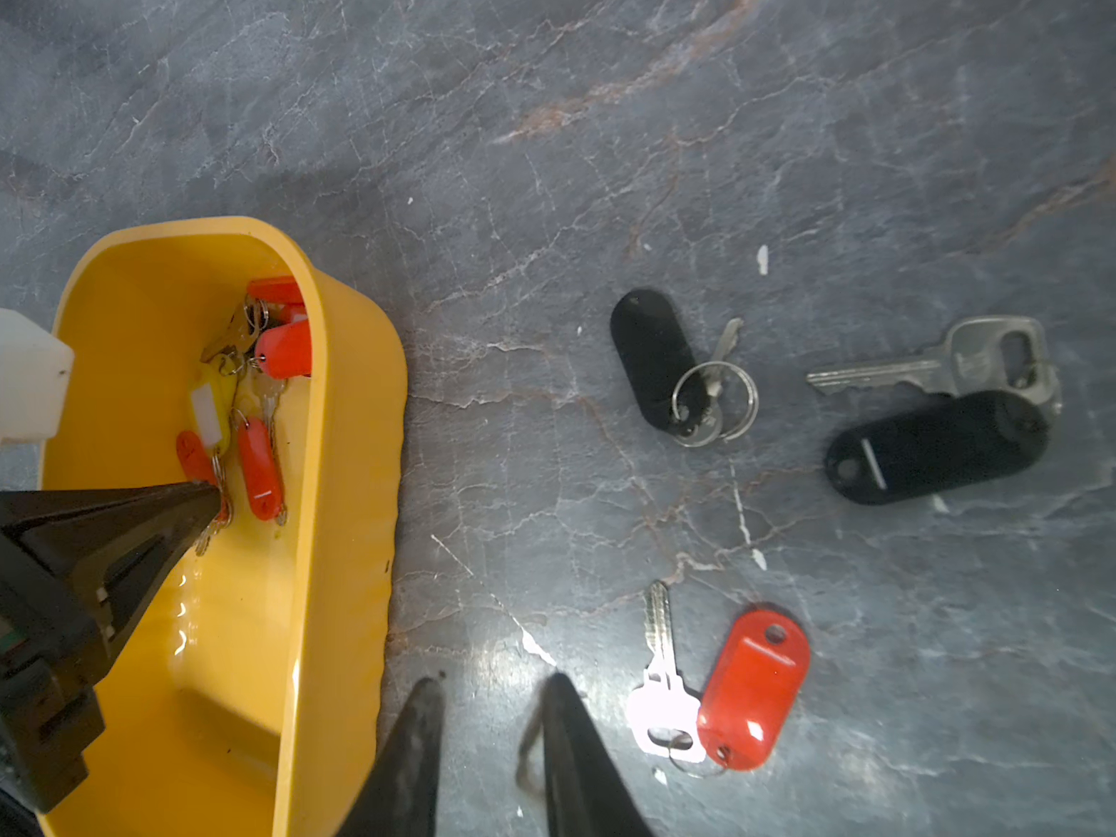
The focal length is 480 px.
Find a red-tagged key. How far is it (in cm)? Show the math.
Position in the image: (765, 656)
Edges: (719, 764), (784, 616)
Span in the image = √((784 − 719)² + (764 − 616)²) = 162 px
True span ≈ 4.9 cm
Depth = focal length × true span / span in the image = 480 × 4.9 / 162 = 14.5 cm
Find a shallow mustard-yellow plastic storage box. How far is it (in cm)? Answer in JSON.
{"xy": [237, 695], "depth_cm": 24.9}
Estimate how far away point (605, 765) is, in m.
0.069
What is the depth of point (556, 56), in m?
0.188
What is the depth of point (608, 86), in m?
0.179
